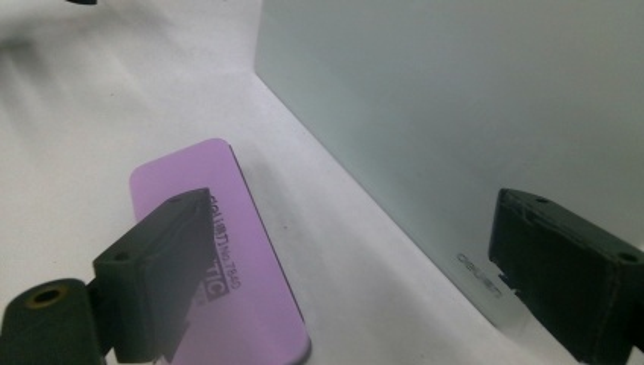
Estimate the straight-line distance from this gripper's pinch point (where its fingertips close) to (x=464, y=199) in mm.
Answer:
53

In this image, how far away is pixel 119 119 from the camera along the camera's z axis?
0.713ft

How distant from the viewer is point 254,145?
0.653ft

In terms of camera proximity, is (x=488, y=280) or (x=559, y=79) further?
(x=488, y=280)

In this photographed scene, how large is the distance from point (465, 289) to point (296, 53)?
0.152 metres

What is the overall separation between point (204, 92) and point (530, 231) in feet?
0.700

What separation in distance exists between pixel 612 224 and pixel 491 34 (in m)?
0.069

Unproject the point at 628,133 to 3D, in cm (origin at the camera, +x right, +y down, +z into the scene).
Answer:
(8.3, -1.4, 8.9)

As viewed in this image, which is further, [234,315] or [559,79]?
[234,315]

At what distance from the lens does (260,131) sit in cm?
20.5

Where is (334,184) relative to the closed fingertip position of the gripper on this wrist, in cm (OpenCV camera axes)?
(-0.1, -0.7, 6.8)

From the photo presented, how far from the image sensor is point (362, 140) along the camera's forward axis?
16.9cm

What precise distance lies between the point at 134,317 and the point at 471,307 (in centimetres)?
13.2

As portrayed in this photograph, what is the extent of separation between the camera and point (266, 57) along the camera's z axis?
217 mm

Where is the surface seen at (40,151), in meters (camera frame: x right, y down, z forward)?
(-0.176, -0.020, 0.205)

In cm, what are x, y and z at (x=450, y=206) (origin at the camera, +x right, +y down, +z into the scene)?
(5.4, 1.0, 13.8)

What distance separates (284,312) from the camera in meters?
0.119

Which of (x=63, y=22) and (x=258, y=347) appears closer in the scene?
(x=258, y=347)

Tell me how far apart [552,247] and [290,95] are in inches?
6.60

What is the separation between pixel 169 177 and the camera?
155 millimetres

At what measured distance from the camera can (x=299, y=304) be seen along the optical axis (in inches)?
5.79

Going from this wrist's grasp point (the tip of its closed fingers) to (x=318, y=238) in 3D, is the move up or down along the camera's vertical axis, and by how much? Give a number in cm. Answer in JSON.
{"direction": "down", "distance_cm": 1.9}

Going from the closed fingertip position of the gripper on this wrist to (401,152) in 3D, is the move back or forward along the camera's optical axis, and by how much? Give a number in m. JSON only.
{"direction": "forward", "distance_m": 0.039}

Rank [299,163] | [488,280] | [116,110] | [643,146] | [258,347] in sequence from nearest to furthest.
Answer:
[643,146] → [258,347] → [488,280] → [299,163] → [116,110]

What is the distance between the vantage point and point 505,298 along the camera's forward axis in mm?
129

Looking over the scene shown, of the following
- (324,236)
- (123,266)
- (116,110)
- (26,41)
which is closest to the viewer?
(123,266)

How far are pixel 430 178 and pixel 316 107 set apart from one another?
0.081m
